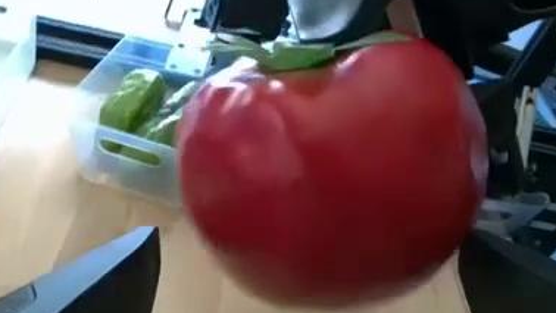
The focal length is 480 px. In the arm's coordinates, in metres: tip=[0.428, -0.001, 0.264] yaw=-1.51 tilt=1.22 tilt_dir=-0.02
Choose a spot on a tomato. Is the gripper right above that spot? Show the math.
Tomato: at (331, 152)
Where the gripper would land: below the image
Error right in the image ≈ -0.005 m
Error up in the image ≈ -0.002 m
Image right, in the arm's axes = (cos(yaw), sin(yaw)) = (cos(-1.51), sin(-1.51)) = (0.061, -0.998)
Image up, in the arm's axes = (-sin(yaw), cos(yaw)) = (0.998, 0.061)
Move = error right * image right + error up * image up = -0.005 * (0.061, -0.998) + (-0.002) * (0.998, 0.061) = (-0.002, 0.005) m
New position = tip + move = (0.428, -0.001) + (-0.002, 0.005) = (0.426, 0.004) m
Distance to move = sqrt((-0.002)^2 + 0.005^2) = 0.005 m
Lined up (within 0.02 m)? 0.005 < 0.02, so yes
